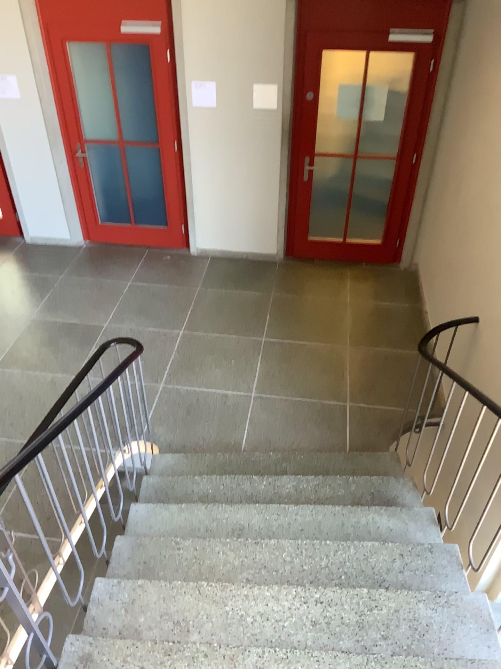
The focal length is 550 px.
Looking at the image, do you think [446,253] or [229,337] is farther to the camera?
[229,337]

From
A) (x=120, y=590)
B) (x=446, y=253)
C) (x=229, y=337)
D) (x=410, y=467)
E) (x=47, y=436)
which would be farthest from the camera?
(x=229, y=337)

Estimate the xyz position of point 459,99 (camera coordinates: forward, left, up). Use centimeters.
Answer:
(427, -161, 175)

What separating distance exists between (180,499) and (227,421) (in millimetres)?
1013

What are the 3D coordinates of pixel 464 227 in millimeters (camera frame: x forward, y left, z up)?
(4027, -1560, 724)

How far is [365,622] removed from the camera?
2.17m

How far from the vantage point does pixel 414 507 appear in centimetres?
305

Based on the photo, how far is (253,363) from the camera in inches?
178

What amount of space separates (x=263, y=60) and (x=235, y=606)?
4.23 m

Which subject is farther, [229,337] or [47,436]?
[229,337]

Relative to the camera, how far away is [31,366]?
4434 millimetres

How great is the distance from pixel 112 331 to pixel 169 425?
124cm

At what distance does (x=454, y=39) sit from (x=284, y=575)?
4132 mm

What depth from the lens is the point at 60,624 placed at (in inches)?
79.2

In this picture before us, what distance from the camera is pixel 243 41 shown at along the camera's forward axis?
4.66m

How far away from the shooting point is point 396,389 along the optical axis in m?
4.25

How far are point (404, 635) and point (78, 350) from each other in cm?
333

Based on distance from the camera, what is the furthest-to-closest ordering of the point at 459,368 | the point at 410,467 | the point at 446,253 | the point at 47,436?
the point at 446,253 → the point at 459,368 → the point at 410,467 → the point at 47,436

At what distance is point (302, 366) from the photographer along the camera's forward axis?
4.50m

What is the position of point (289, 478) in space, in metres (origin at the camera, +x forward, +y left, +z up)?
(3.37, -0.24, -0.91)

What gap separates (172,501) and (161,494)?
0.13 metres

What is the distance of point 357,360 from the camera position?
450 centimetres

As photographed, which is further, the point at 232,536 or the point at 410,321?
the point at 410,321
